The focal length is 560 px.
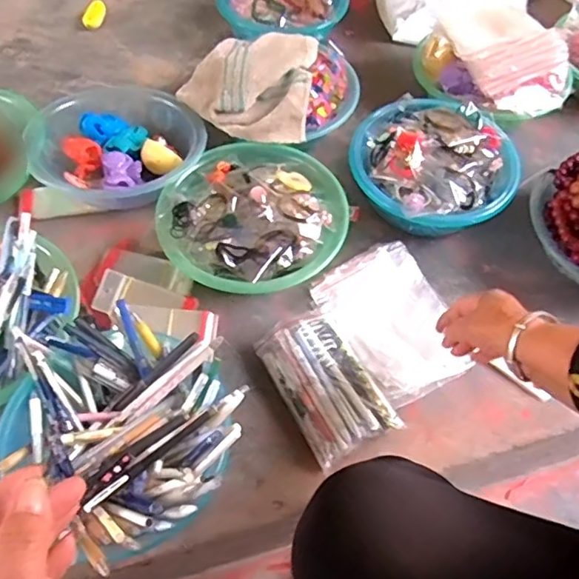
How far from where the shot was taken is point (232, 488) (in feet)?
1.966

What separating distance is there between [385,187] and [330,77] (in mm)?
211

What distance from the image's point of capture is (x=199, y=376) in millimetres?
565

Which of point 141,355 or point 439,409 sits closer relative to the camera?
point 141,355

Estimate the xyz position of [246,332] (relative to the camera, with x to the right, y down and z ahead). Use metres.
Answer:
(-0.053, 0.053, 0.697)

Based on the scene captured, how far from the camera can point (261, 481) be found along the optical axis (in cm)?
60.3

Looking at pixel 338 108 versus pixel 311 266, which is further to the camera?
pixel 338 108

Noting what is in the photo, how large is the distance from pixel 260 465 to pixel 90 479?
0.182m

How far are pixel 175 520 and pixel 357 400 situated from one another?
0.231m

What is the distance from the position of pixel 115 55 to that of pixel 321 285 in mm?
612

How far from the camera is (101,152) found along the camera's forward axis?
78.2 cm

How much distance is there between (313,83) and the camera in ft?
2.639

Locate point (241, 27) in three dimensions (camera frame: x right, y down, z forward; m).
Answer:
(-0.082, -0.444, 0.951)

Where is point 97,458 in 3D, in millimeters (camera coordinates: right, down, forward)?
(-184, 162, 537)

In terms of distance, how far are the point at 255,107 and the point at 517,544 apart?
62.1 cm

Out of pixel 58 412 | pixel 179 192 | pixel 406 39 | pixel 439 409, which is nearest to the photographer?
pixel 58 412

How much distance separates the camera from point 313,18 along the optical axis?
0.942m

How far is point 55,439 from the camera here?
1.764 ft

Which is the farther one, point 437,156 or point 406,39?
point 406,39

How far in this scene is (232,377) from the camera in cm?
65.6

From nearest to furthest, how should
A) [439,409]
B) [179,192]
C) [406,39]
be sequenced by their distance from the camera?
[439,409] < [179,192] < [406,39]

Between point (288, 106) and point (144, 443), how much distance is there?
1.562 ft

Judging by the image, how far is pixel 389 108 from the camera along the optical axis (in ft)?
2.611
